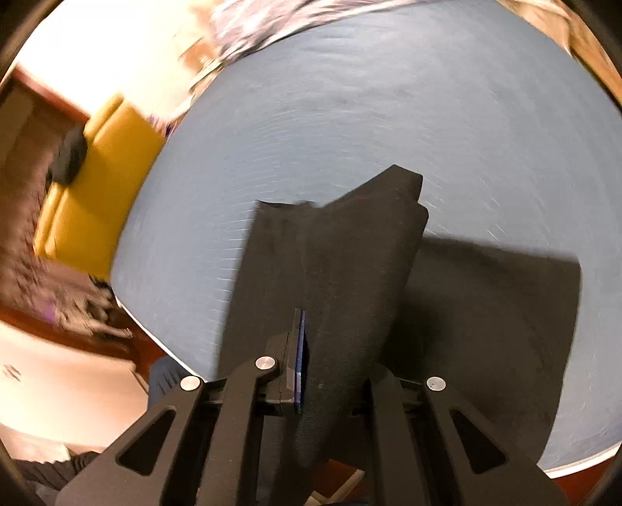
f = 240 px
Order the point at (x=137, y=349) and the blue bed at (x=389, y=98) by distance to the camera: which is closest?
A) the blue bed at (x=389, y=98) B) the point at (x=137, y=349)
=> A
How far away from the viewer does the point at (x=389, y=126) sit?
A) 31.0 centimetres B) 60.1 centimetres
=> A
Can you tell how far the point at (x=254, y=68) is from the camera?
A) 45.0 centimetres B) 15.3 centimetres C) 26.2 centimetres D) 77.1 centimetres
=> D
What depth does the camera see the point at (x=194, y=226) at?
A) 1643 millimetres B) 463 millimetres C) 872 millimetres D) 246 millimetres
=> B
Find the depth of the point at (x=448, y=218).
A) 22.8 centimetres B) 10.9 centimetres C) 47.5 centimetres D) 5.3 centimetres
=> A
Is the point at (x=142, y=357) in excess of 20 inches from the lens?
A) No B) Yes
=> B
